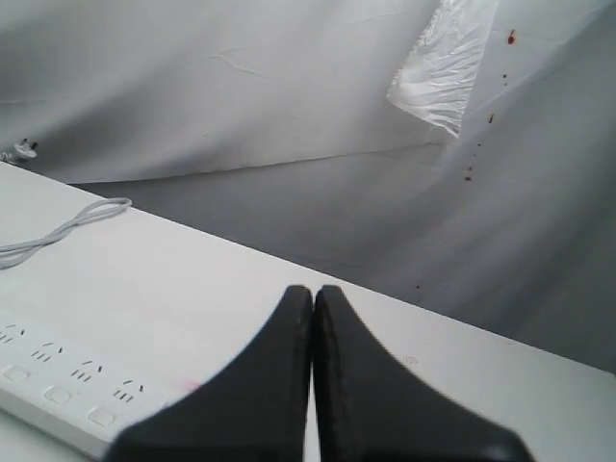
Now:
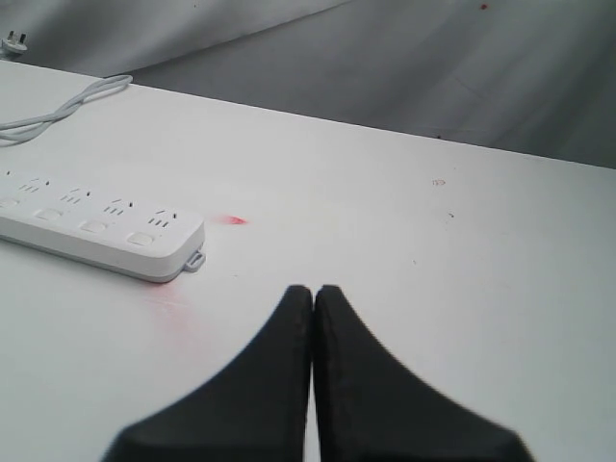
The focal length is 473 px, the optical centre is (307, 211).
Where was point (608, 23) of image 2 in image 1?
[581, 212]
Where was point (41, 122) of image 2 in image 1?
[32, 246]
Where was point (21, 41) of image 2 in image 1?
[32, 148]
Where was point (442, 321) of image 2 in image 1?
out of view
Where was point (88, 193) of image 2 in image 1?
[60, 350]
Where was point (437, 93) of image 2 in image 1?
[419, 246]
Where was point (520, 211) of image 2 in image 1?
[487, 406]
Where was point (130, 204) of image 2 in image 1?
[99, 368]
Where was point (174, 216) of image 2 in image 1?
[140, 388]
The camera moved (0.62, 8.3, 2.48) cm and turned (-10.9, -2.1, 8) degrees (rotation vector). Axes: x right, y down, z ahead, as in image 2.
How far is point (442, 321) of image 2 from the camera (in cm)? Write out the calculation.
Match in image 1: out of view, so can't triangulate
Estimated depth ≈ 37.6 cm
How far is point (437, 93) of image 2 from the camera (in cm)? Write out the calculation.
Match in image 1: (419, 246)
Lens distortion: small
With the camera's turn undone = (419, 246) rotated by (10.9, 2.1, -8) degrees = (436, 138)
Disparity in y = 138 - 93 = 45 px
Pixels from centre = 138 - 211 = -73 px
Depth = (focal length × move down - pixels from centre × move ahead) / disparity = (473 × 8.3 - (-73) × 2.48) / 45 = (3925.9 - (-181.04)) / 45 = 4106.94 / 45 = 91.3 cm
